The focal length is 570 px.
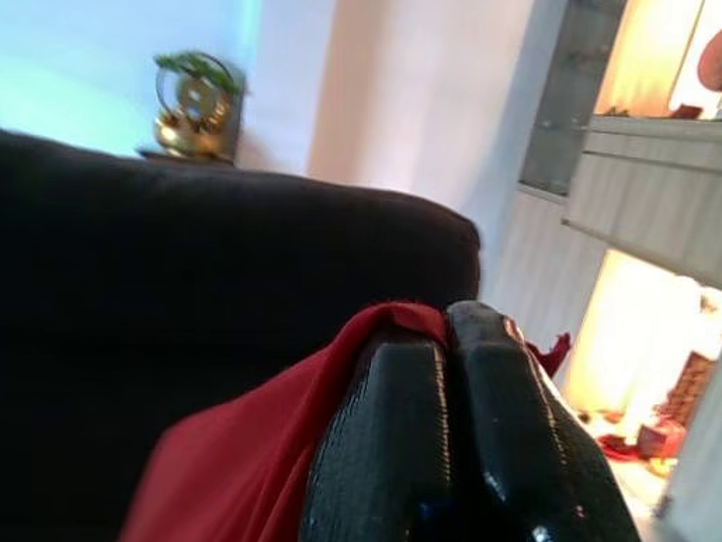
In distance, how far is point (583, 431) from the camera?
64mm

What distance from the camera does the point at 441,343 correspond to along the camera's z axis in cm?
7.9

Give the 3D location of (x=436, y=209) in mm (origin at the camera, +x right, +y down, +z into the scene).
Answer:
(97, -78, 730)

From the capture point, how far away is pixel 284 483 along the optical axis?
7.7cm

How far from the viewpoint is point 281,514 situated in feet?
0.240

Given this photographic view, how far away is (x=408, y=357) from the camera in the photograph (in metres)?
0.071

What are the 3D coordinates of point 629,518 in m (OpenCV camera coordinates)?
(0.028, 0.026, 0.057)

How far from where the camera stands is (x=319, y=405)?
0.267 feet

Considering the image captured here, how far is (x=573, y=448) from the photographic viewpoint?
0.200 feet

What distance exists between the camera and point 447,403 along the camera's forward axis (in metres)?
0.067
